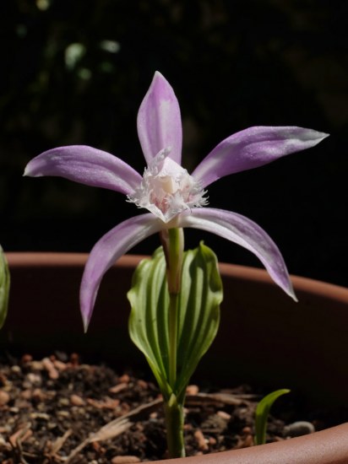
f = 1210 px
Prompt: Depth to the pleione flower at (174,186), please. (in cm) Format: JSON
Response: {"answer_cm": 31.0}

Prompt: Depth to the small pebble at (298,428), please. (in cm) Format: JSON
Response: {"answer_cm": 35.6}

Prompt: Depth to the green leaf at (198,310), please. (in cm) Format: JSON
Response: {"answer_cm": 34.6}

